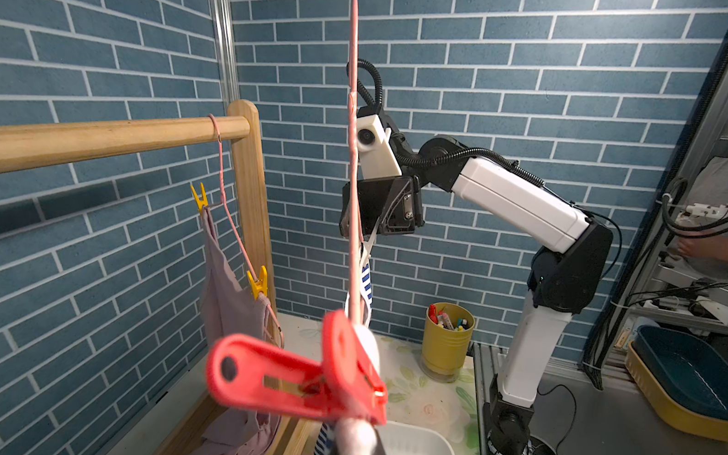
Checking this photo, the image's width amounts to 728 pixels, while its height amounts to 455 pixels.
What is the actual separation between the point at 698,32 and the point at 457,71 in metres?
0.403

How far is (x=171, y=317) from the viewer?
0.715 metres

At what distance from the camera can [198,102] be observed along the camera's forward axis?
733 mm

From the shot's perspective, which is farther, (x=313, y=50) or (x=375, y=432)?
(x=313, y=50)

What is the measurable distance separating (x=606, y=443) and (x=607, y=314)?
275 mm

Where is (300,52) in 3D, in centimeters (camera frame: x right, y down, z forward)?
(-15.6, -39.0, 78.0)

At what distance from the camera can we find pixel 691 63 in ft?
1.986

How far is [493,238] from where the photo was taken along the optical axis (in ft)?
2.625

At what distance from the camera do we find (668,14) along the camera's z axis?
23.44 inches

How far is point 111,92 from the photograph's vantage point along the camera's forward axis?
0.544 meters

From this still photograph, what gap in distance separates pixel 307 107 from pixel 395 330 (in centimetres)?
66.6

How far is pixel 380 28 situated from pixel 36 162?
671mm

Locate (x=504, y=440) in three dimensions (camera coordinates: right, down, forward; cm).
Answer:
(26.2, 37.4, 55.1)

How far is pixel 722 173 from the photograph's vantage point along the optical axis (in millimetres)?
583

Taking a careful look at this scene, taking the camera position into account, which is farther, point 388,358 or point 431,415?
point 388,358

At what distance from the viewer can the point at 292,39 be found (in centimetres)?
77.6

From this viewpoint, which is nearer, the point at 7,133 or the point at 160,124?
the point at 7,133

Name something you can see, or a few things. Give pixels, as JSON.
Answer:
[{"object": "red clothespin", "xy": [287, 381]}, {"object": "pink hanger", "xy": [353, 55]}]
